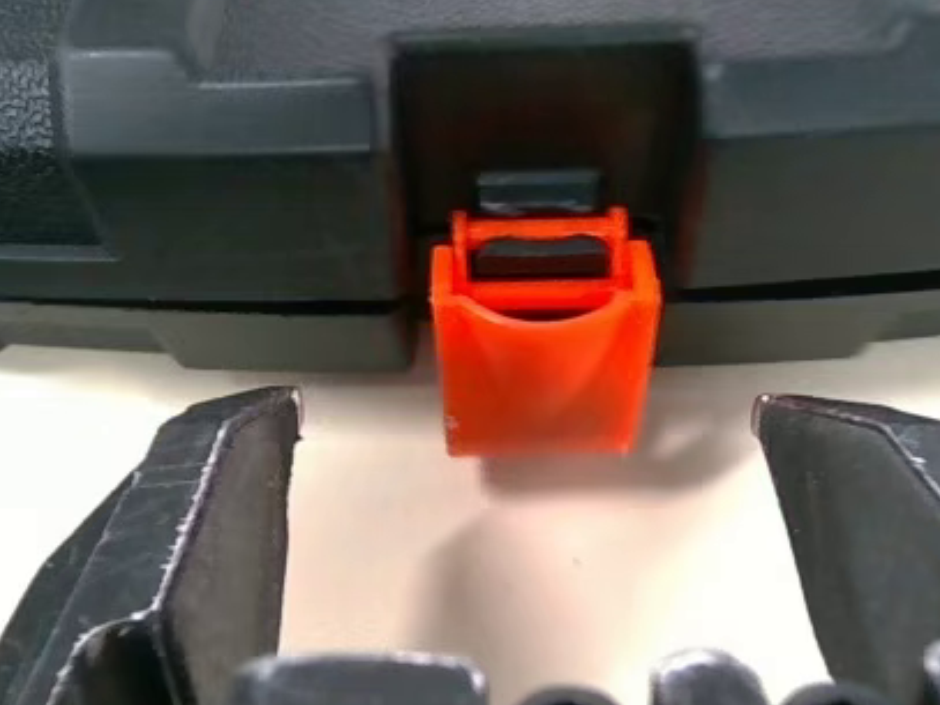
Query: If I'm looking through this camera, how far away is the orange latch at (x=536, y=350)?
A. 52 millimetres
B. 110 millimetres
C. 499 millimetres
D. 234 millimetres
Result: B. 110 millimetres
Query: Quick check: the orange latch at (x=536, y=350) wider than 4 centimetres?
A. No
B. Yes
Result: A. No
